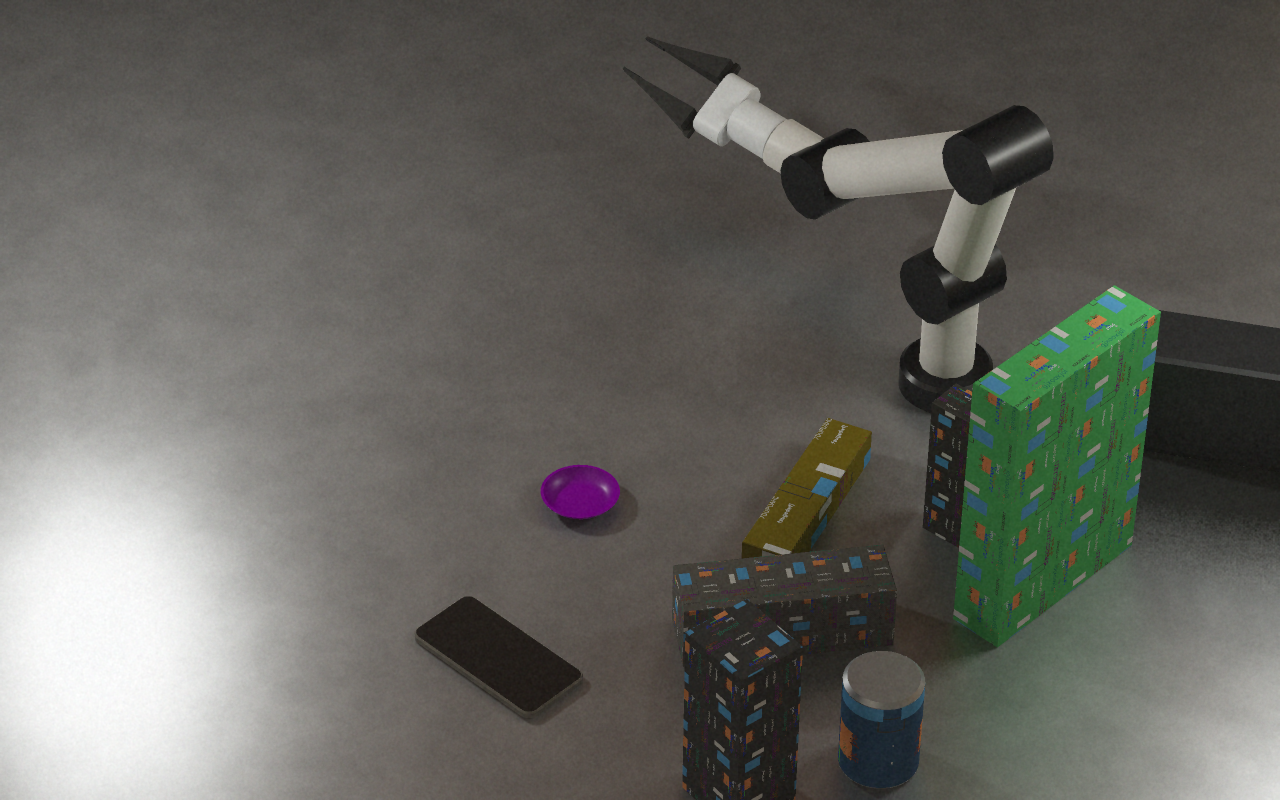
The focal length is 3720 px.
Which has the lower depth value, pixel (457, 292) or pixel (861, 656)? pixel (861, 656)
Work out how far the box seen at (796, 596) is from the camera's viewpoint. Give it in m. Roughly is fine. 3.5
How far is pixel (622, 366) located from pixel (861, 656) in m? Roughly is fine. 0.6
Can you tell how far the phone seen at (498, 656) is from the camera in m? Roughly is fine. 3.5
Estimate how far the box seen at (796, 596) lies from pixel (457, 292) in the physical scene. Give it in m. Roughly is fine. 0.6
camera to pixel (551, 673) distance pls
Give it in m. Roughly is fine. 3.5
